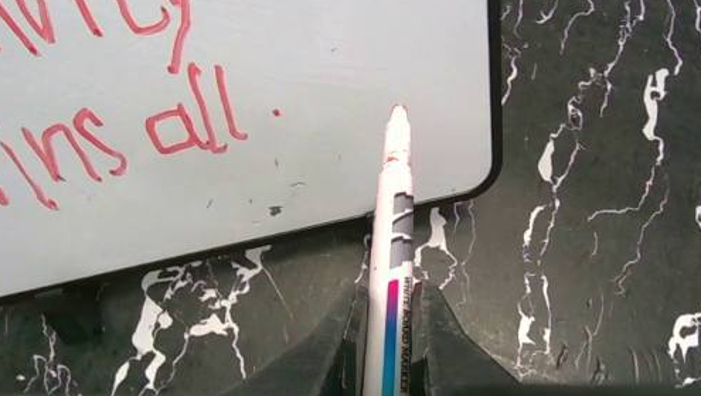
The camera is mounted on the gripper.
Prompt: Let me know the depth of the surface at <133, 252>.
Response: approx. 0.305 m

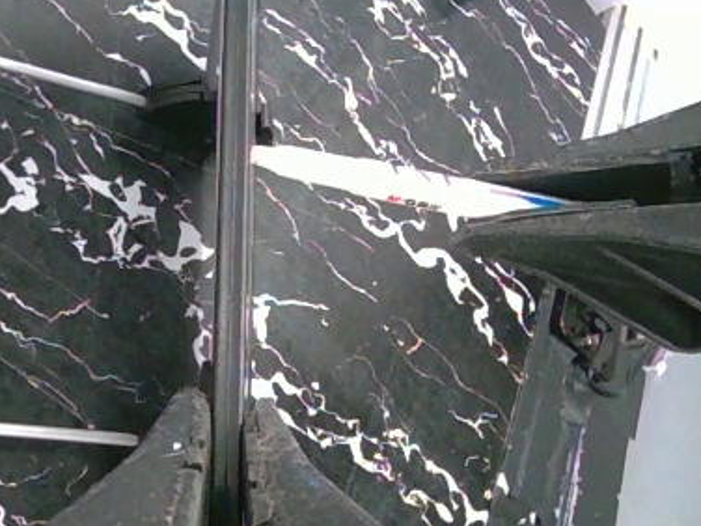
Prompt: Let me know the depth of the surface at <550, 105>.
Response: approx. 0.665 m

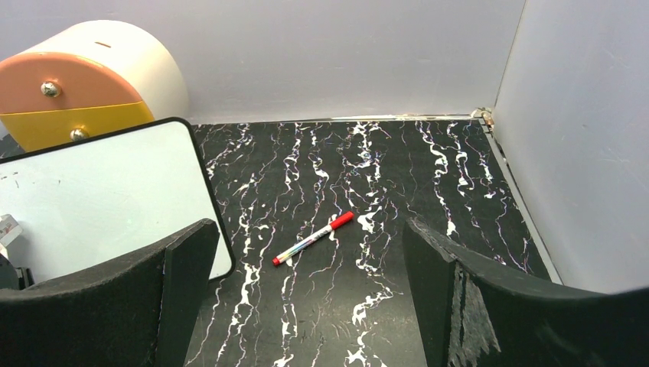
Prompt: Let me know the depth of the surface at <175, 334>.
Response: approx. 0.106 m

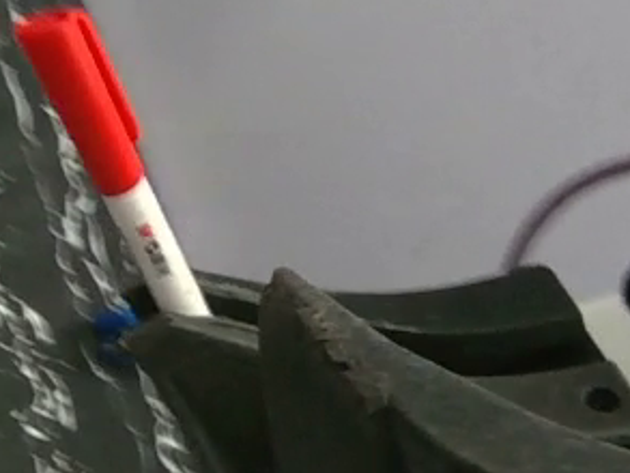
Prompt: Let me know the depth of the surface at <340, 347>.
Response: approx. 0.109 m

